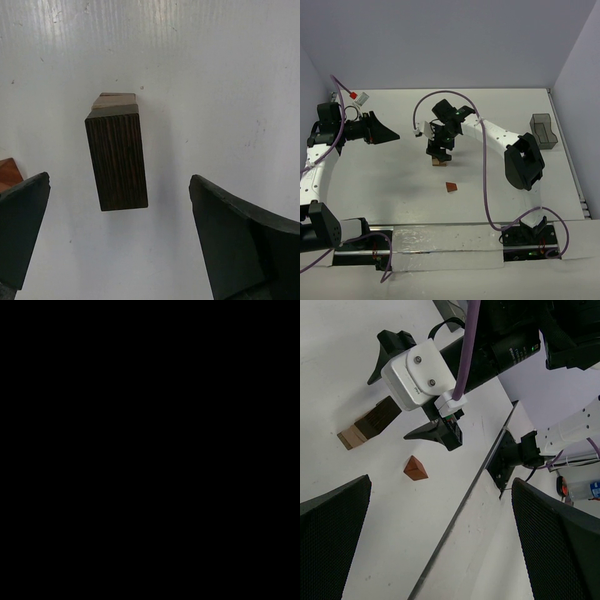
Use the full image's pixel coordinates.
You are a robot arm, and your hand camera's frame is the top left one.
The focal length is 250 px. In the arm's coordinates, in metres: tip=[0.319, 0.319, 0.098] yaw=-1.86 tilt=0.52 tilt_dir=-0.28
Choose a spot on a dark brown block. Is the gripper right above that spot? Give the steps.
Dark brown block: pixel (117, 156)
Spot straight below the gripper: (118, 179)
Gap right in the image ≈ 0.000 m
Gap up in the image ≈ 0.017 m
Image right, in the arm's axes = (cos(yaw), sin(yaw)) = (cos(-1.86), sin(-1.86)) = (-0.285, -0.958)
Image up, in the arm's axes = (-sin(yaw), cos(yaw)) = (0.958, -0.285)
Move = gap right · image right + gap up · image up = 0.000 · (-0.285, -0.958) + 0.017 · (0.958, -0.285) = (0.016, -0.005) m
New position = tip + move = (0.319, 0.319) + (0.016, -0.005) = (0.335, 0.314) m
Distance to move = √(0.016² + (-0.005)²) = 0.017 m
Lined up (within 0.02 m)? 0.017 < 0.02, so yes
